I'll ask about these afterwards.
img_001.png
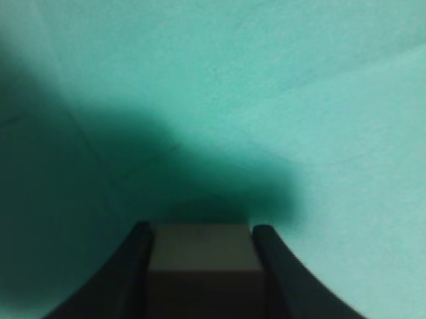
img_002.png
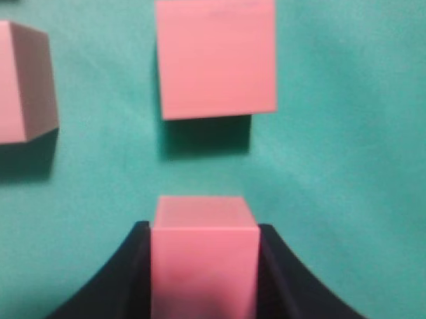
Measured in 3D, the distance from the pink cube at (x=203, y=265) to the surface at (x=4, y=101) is three inches.
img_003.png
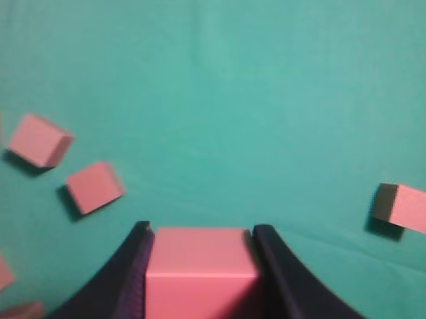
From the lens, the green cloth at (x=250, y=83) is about thirteen inches away.
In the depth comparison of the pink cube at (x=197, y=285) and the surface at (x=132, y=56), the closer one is the pink cube at (x=197, y=285).
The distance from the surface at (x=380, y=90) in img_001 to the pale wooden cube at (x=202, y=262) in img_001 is three inches.
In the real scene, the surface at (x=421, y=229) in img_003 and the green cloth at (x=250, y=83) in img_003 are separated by seven inches, point to point.
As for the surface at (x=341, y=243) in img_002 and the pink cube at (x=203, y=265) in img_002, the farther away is the surface at (x=341, y=243) in img_002.
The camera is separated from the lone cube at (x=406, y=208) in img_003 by twelve inches.
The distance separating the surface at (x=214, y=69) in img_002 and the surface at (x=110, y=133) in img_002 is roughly two inches.
